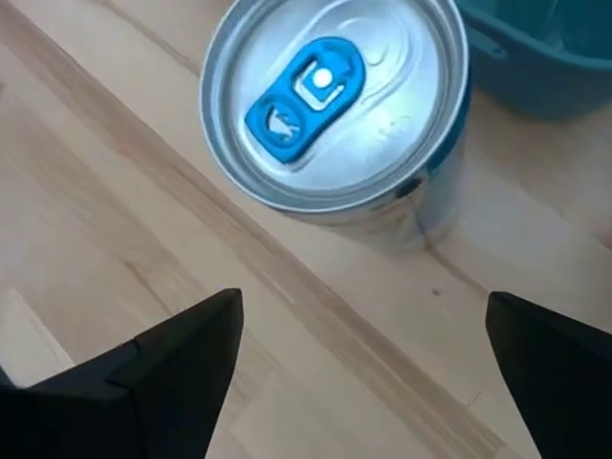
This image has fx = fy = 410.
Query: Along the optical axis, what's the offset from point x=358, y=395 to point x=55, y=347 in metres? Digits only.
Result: 0.066
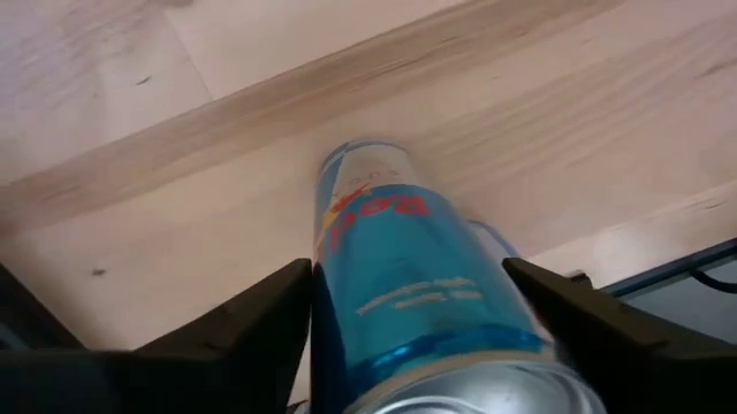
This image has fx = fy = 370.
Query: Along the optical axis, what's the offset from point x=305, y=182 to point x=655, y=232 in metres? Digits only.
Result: 0.040
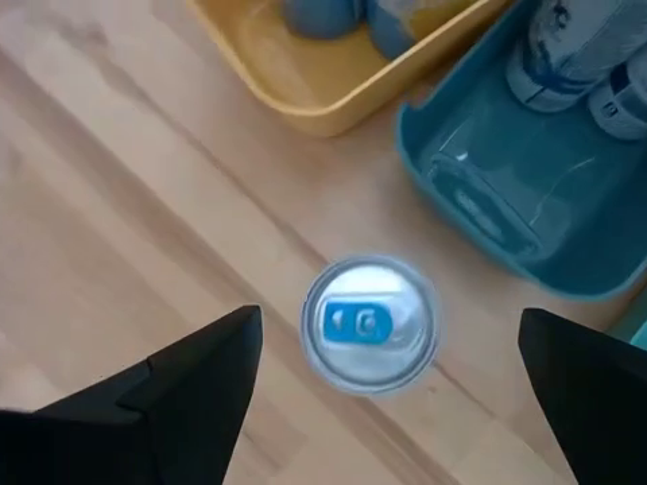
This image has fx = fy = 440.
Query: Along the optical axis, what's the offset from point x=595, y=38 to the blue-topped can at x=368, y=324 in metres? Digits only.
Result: -0.047
